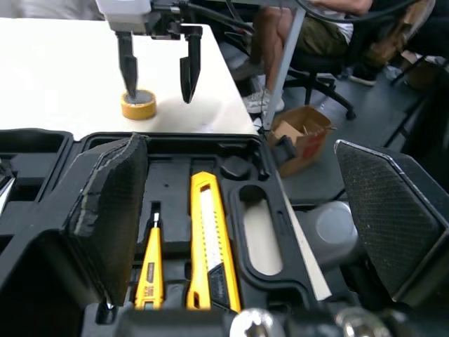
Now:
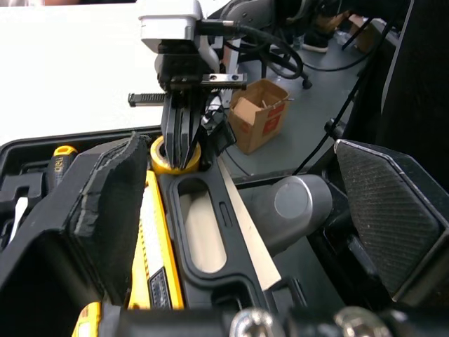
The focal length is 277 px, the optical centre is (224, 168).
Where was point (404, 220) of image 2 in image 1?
on the gripper
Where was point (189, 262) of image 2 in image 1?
[247, 263]
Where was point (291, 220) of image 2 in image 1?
[333, 245]
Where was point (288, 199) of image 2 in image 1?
[332, 223]
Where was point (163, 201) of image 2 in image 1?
[224, 203]
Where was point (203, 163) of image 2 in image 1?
[262, 174]
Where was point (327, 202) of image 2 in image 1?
hidden
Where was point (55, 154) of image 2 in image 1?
hidden
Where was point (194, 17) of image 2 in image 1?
moved
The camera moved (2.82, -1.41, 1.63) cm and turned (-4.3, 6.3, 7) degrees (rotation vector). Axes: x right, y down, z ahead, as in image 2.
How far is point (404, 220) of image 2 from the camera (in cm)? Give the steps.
Same point in image 1: it moves with the camera, so can't triangulate
Depth ≈ 6.5 cm
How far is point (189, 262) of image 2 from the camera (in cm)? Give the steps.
Same point in image 1: (247, 263)
Lens distortion: small
Corrected for the turn = (247, 263) rotated by (4.3, -6.3, -7) degrees = (226, 238)
Parallax in x = 226 - 189 = 37 px
Pixels from centre = 226 - 224 = 2 px
Depth = (focal length * move right - pixels from centre * move ahead) / parallax = (277 * 2.82 - 2 * 1.63) / 37 = (781.14 - 3.26) / 37 = 777.88 / 37 = 21.0 cm
